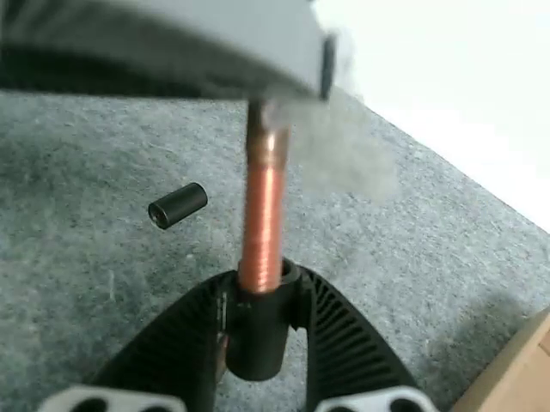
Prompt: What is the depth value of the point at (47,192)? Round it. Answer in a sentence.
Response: In camera coordinates, the point at (47,192) has a depth of 22 cm.

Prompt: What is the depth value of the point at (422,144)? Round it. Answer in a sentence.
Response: In camera coordinates, the point at (422,144) has a depth of 44 cm.

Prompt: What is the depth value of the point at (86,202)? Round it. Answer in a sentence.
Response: In camera coordinates, the point at (86,202) has a depth of 23 cm.

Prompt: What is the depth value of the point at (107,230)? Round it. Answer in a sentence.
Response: In camera coordinates, the point at (107,230) has a depth of 22 cm.

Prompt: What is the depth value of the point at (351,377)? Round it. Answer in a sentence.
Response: In camera coordinates, the point at (351,377) has a depth of 8 cm.

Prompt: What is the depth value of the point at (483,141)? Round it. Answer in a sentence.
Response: In camera coordinates, the point at (483,141) has a depth of 41 cm.

